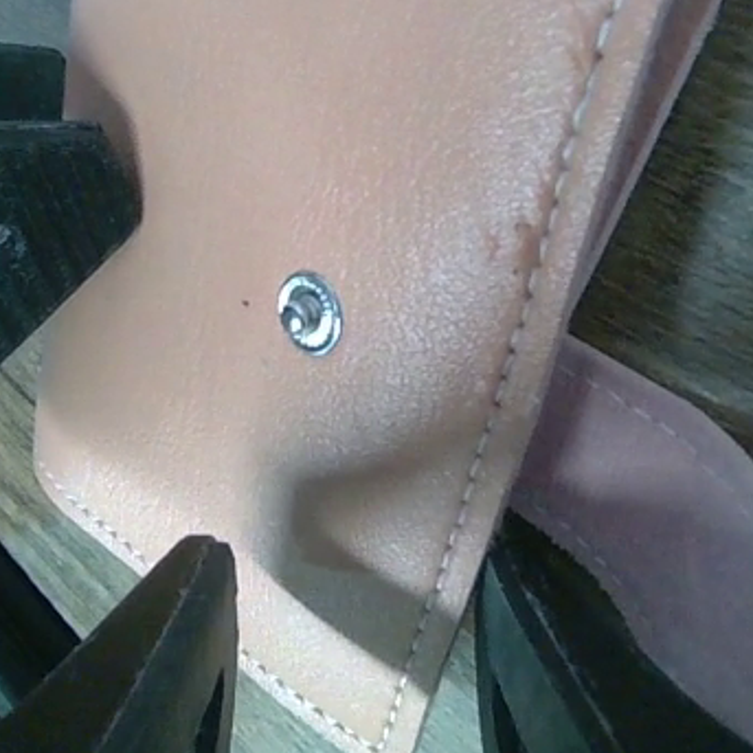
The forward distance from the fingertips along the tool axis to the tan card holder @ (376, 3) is 0.8 centimetres.
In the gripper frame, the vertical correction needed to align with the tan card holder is 6.1 centimetres up.
